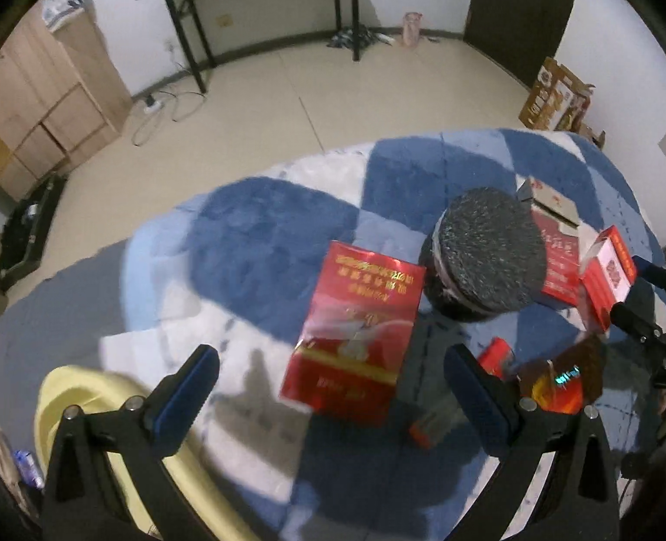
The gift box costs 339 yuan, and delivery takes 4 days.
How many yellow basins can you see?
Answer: There is one yellow basin.
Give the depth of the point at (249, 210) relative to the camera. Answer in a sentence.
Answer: Looking through the camera, the point at (249, 210) is about 168 mm away.
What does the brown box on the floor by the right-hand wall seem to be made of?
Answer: Cardboard
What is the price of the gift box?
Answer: The gift box costs 339 yuan.
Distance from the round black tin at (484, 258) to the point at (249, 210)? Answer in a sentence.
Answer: The round black tin at (484, 258) lies at a distance from the point at (249, 210) of about 144 mm.
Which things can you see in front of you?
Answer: I can see several red boxes, a round black object, a blue and white checked cloth, a pale yellow basin, a wooden cabinet, a cardboard box and black gripper jaws.
